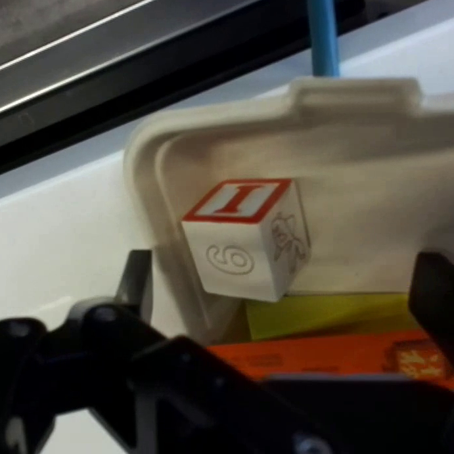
Ignore everything else; how wide is the white cube (cm)? -> 3.9 centimetres.
How far is the white cube from where the picture was taken (cm)? -> 13.9 centimetres.
